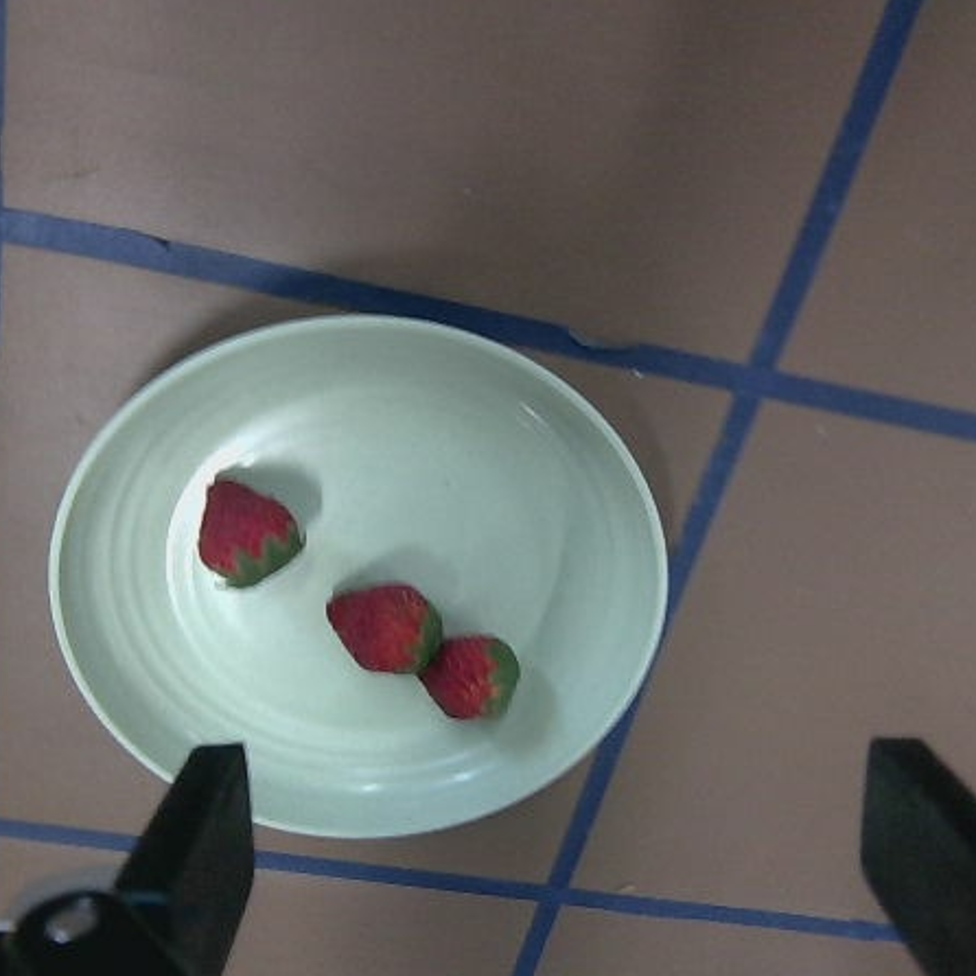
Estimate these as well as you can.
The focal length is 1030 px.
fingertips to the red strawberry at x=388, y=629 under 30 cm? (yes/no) yes
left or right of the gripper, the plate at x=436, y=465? left
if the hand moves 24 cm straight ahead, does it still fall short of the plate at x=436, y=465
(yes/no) no
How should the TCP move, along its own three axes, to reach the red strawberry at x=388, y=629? left: 4.6 cm; down: 3.3 cm; forward: 17.1 cm
